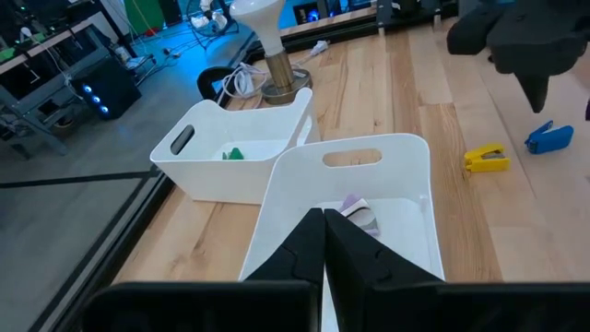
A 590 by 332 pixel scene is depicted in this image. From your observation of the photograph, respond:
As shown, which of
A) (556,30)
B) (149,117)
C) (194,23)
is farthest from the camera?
(194,23)

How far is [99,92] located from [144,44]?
1959 mm

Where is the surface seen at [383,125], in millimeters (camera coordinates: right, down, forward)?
(119, -59, 409)

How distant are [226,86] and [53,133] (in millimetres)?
3487

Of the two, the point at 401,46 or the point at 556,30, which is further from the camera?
the point at 401,46

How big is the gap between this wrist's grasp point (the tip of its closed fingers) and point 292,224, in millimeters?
191

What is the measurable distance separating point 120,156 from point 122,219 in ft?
2.826

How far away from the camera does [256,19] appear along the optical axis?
45.2 cm

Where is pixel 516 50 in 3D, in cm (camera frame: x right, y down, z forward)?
(15.1, -8.2, 20.3)

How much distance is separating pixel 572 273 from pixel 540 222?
4.6 centimetres

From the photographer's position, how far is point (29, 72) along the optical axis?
2.715m

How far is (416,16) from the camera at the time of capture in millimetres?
596

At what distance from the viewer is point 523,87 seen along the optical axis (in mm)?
282

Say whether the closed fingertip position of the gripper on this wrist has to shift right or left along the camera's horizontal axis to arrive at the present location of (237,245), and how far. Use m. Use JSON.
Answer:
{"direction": "left", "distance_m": 0.076}

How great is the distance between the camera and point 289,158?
0.292 metres

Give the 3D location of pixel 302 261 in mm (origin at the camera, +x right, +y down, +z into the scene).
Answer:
(1, 20, 66)

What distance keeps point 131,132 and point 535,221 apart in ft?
10.046

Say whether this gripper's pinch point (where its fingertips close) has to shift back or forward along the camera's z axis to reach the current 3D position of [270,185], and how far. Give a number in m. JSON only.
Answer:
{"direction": "forward", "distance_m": 0.156}

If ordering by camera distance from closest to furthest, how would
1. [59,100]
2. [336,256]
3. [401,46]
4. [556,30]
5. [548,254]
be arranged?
[336,256], [556,30], [548,254], [401,46], [59,100]

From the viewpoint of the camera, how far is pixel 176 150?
16.27 inches

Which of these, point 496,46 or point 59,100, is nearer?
point 496,46

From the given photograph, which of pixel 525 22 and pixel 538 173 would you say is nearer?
pixel 525 22

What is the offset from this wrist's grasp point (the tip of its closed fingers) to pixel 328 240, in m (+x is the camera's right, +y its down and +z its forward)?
(-0.001, 0.001, -0.024)

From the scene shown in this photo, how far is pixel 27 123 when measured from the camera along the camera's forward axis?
267.2 centimetres

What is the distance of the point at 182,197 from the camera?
426 millimetres

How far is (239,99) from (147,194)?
0.266m

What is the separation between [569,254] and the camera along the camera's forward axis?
227 millimetres
